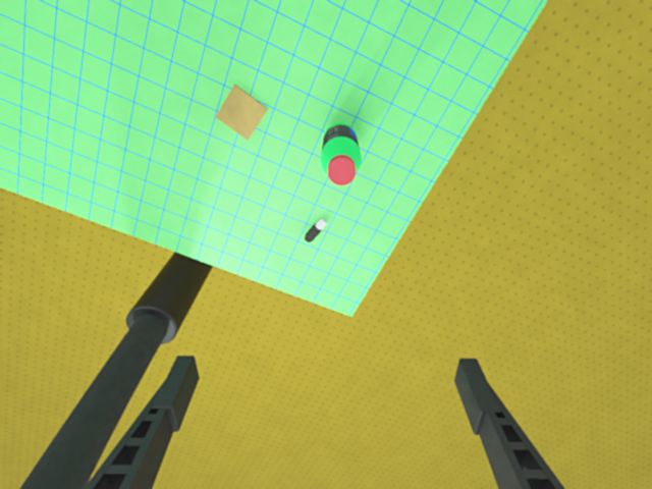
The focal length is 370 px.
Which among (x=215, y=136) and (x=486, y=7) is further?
(x=215, y=136)

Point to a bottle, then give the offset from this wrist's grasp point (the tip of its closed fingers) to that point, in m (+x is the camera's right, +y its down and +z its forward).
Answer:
[340, 154], offset (0.015, -0.144, 0.252)

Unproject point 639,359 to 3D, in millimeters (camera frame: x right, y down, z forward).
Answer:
(1509, 552, 1784)

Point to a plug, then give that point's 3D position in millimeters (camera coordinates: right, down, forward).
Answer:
(315,230), at (-16, -21, 565)

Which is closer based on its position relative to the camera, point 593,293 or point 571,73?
point 571,73

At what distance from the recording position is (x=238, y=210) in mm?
567

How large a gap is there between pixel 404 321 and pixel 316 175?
130.4 cm

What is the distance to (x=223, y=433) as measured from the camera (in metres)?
2.127

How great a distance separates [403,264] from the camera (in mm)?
1553

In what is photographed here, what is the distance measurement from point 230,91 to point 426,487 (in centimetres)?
266.6

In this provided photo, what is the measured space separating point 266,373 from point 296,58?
66.75 inches

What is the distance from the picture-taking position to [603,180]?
136.2 centimetres

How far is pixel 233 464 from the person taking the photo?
7.449ft

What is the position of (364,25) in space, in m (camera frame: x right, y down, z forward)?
(0.046, -0.263, 0.446)

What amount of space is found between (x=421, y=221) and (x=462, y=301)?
0.448 m

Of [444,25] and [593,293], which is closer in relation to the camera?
[444,25]

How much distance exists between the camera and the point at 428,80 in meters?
0.474

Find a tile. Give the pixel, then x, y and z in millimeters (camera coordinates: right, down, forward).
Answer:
(241,112), at (-112, -176, 493)

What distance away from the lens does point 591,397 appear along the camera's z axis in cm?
192.1

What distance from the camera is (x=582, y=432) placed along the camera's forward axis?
205.7cm
